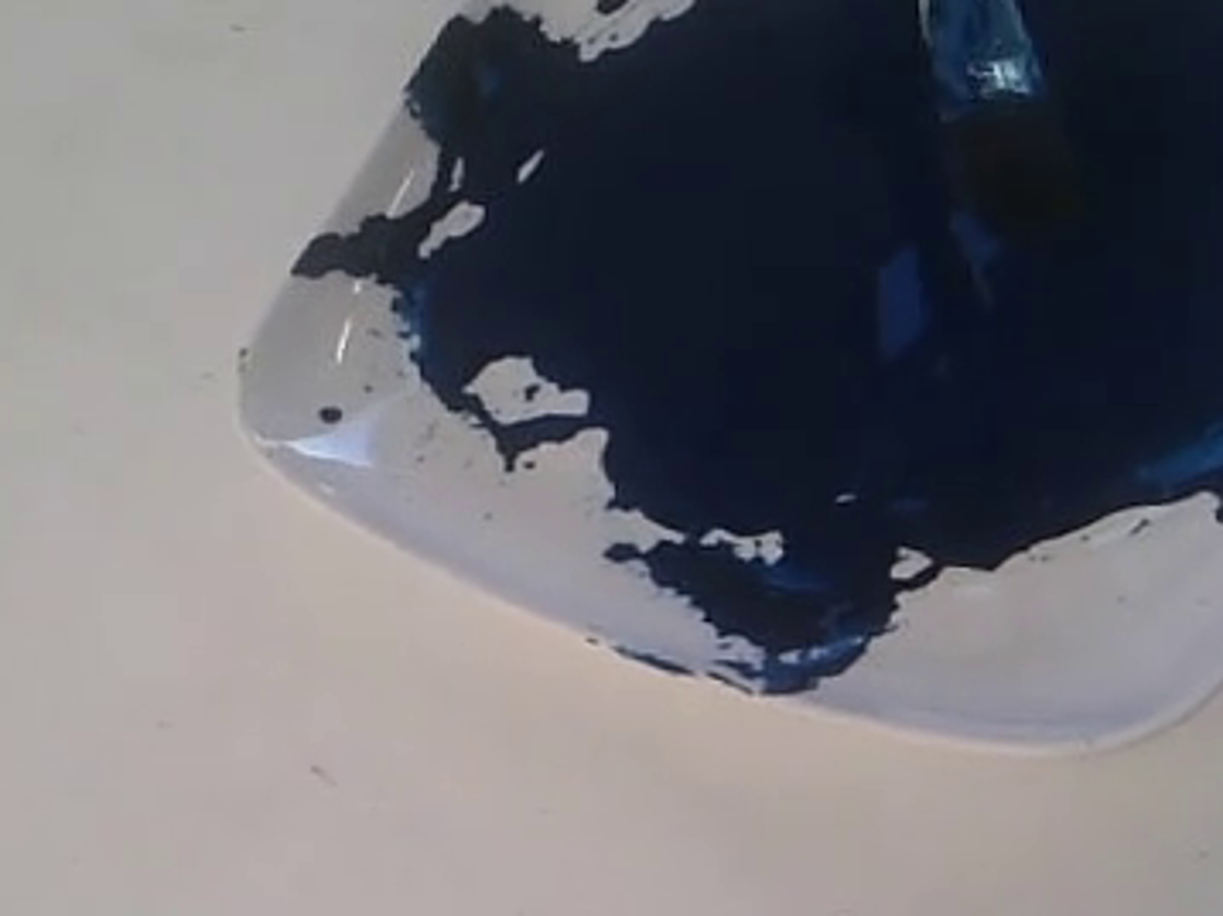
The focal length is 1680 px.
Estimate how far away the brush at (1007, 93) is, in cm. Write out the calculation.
Physical size: about 2.4 cm
Edges: (938, 109), (1048, 84)
Apparent size = sqrt((1048 - 938)^2 + (109 - 84)^2) = 113 px
Distance from the camera = focal length * physical size / apparent size = 1680 * 2.4 / 113 = 35.7 cm
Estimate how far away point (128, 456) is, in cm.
40.8
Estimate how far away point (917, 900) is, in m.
0.316
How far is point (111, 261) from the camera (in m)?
0.436
